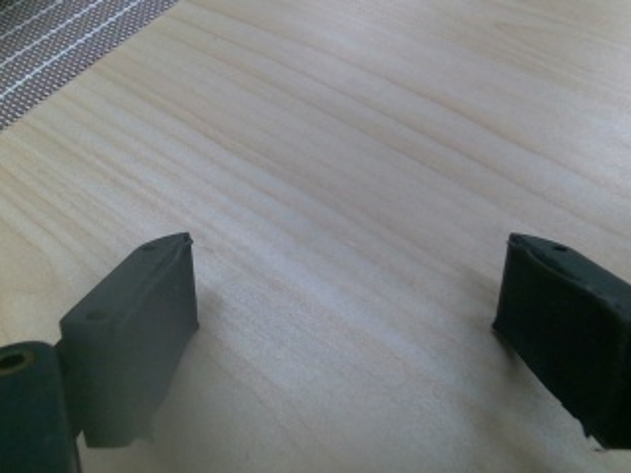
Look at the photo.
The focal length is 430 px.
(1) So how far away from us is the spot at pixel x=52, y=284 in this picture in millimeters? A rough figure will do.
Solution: 108 mm
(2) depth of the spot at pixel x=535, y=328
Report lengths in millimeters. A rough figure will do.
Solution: 80 mm
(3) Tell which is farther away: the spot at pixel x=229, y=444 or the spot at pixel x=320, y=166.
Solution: The spot at pixel x=320, y=166
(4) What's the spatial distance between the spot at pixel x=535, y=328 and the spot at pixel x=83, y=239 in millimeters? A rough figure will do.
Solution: 110 mm
